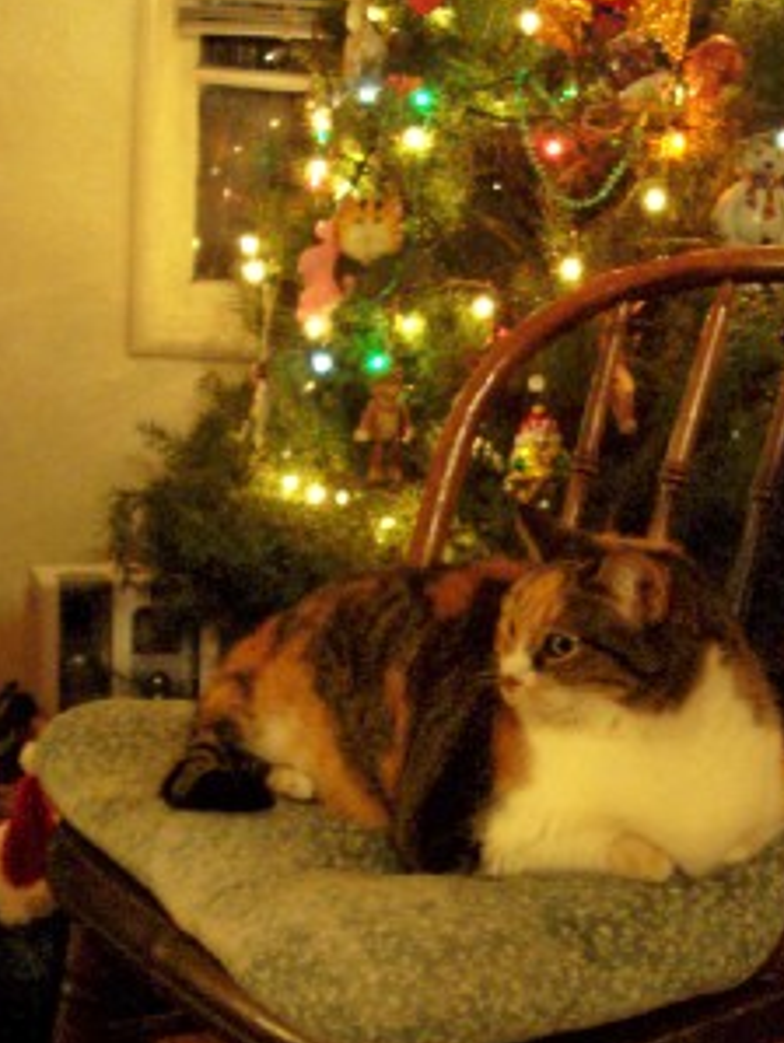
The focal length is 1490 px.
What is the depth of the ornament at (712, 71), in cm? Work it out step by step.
Edge pixels: (712, 34), (712, 100)
Real size ≈ 7.4 cm
Size in the image = 100 - 34 = 66 px
Distance = focal length * real size / size in the image = 1490 * 7.4 / 66 = 167.1 cm
